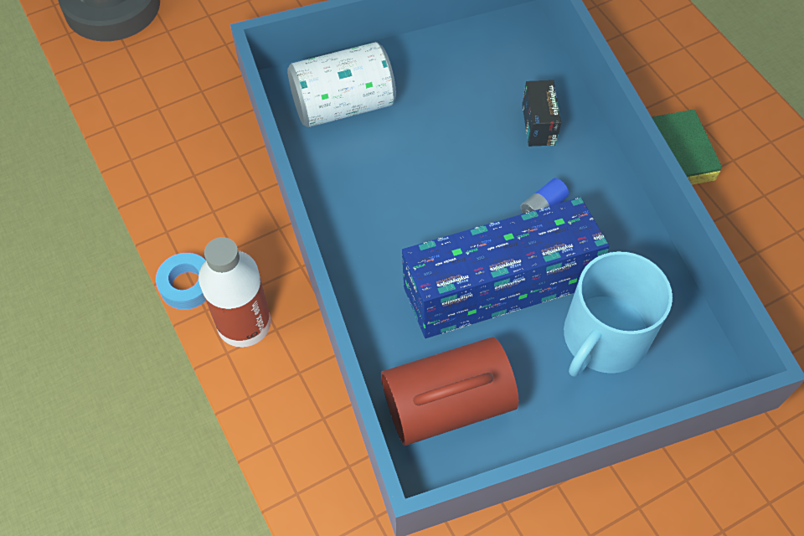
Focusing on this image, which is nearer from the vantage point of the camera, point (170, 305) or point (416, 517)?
point (416, 517)

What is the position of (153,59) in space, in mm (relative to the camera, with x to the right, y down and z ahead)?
(-305, -256, 1155)

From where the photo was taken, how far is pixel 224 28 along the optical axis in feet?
3.87

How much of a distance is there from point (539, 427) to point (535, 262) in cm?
16.1

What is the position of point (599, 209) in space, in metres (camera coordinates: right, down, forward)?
(0.219, -0.065, 1.044)

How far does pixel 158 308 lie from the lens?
5.728 feet

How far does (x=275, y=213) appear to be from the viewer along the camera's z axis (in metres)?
1.04

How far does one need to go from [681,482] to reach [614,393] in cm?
10.5

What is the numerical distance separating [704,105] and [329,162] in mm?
452

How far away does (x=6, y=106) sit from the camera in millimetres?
1980

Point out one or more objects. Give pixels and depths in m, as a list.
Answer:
- battery (546, 196): 1.022 m
- box (541, 113): 1.057 m

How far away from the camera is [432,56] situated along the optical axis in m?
1.16

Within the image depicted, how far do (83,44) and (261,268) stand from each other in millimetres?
402

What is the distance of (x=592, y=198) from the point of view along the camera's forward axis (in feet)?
3.45

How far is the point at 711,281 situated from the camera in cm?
96.5

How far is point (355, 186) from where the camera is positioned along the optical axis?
105.9 cm

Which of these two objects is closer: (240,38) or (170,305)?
(170,305)

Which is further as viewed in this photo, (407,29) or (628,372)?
(407,29)
